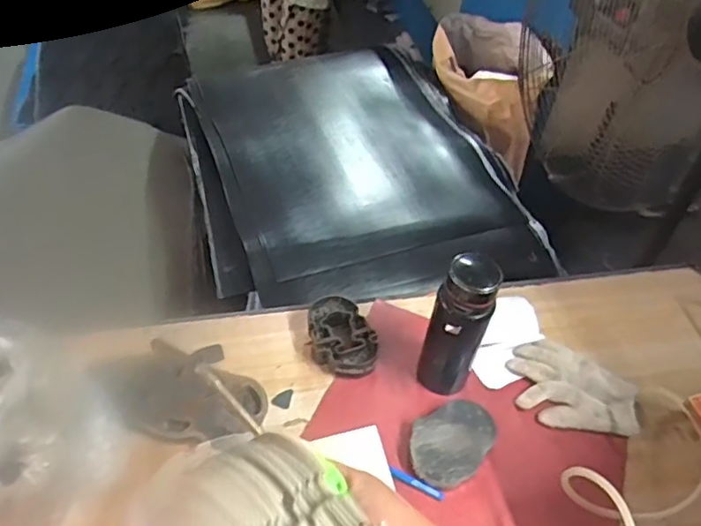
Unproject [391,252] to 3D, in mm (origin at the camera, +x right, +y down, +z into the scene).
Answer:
(83, -20, 1234)

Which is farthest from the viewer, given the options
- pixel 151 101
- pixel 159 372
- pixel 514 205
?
pixel 151 101

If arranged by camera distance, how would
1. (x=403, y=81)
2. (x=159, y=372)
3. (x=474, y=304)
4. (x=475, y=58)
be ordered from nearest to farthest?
(x=474, y=304) < (x=159, y=372) < (x=403, y=81) < (x=475, y=58)

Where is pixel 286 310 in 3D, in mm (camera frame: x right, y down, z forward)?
(-100, 74, 960)

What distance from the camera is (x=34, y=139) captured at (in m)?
1.819

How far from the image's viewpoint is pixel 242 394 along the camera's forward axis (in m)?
0.852

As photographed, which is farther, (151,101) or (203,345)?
(151,101)

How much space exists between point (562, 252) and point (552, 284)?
1.394 m

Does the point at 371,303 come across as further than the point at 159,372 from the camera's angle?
Yes

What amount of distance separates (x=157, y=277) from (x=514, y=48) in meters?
1.399

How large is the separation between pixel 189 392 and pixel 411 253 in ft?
1.820

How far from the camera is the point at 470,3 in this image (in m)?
2.615

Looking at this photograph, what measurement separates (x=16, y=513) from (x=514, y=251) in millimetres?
1028

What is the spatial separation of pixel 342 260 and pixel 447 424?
1.584 ft

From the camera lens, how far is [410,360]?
0.922m

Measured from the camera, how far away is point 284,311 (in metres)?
0.953

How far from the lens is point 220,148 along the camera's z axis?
1.426 metres

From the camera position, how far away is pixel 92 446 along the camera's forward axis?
2.462 ft

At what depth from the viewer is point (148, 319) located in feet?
4.390

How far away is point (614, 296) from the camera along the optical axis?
1.069 metres

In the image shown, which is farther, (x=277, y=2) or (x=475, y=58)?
(x=277, y=2)

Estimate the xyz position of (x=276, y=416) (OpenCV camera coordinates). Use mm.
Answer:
(-101, 210, 841)

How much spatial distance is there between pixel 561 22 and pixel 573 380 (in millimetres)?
1294
